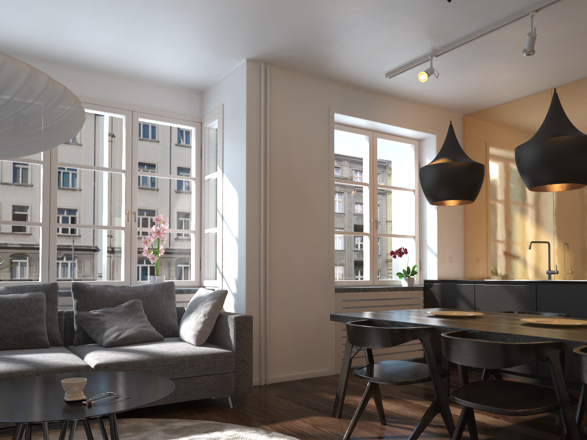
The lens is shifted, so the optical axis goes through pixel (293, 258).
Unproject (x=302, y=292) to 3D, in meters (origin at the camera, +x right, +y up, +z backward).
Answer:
(0.09, -0.31, -4.61)

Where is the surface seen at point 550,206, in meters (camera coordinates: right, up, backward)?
(2.54, 0.51, -5.01)

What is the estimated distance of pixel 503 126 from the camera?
17.9ft

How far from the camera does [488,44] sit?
406 centimetres

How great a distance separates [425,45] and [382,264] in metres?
56.8

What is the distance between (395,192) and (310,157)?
18.9m

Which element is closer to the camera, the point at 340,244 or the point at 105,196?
the point at 105,196

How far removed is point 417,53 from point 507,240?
2.29 m

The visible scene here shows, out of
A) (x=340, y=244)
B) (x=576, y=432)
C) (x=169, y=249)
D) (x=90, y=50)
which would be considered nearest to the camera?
(x=576, y=432)

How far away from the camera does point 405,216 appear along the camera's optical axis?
22689mm

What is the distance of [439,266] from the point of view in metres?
5.60

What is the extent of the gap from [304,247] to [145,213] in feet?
167

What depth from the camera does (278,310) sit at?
4458 millimetres

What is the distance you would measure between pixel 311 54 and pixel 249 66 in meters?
0.54

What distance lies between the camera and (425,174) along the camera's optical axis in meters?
3.24

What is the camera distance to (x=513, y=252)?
5.34 metres

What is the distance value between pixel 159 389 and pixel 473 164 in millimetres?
2257

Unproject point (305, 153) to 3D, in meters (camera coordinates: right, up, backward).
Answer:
(0.11, 0.96, -4.66)

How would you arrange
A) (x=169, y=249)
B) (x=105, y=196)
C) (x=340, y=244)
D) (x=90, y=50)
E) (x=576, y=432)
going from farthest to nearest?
(x=340, y=244)
(x=169, y=249)
(x=105, y=196)
(x=90, y=50)
(x=576, y=432)

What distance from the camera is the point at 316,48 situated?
4.14 metres

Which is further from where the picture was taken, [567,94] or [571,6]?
[567,94]

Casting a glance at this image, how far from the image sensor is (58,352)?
10.8ft

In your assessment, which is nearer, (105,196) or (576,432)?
(576,432)
